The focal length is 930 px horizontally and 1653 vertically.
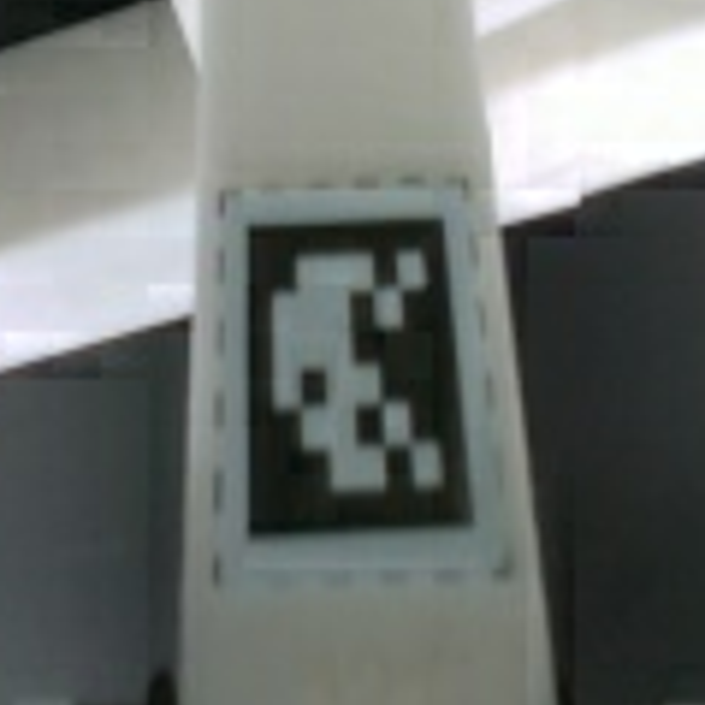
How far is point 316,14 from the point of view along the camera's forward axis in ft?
0.293

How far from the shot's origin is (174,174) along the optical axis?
0.165m

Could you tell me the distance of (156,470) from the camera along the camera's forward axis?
26.4 centimetres

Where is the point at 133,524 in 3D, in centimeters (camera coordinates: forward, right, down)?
(27.9, -6.6, 2.9)

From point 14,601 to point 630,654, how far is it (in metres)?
0.213

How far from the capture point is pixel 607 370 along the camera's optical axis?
0.830 feet

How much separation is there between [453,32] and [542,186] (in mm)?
85

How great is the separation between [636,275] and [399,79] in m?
0.160

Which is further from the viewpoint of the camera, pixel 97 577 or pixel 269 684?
pixel 97 577

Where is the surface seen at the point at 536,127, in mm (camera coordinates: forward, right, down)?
(163, 32, -22)

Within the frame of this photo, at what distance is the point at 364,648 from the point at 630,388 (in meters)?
0.201

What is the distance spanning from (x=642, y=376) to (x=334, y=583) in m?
0.201

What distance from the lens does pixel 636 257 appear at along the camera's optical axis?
9.05 inches

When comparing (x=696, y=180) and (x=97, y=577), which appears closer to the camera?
(x=696, y=180)

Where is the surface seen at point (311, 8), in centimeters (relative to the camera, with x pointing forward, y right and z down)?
(9.0, -0.4, -1.9)

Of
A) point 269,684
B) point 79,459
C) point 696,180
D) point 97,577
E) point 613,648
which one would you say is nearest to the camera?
point 269,684

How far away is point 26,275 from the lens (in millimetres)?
171

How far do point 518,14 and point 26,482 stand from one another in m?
0.172

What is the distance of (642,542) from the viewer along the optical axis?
0.303m

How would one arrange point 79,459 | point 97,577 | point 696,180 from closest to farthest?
point 696,180, point 79,459, point 97,577

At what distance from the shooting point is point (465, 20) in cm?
9.0

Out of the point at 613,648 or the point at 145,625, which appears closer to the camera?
the point at 145,625

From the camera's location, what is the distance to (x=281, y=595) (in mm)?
71
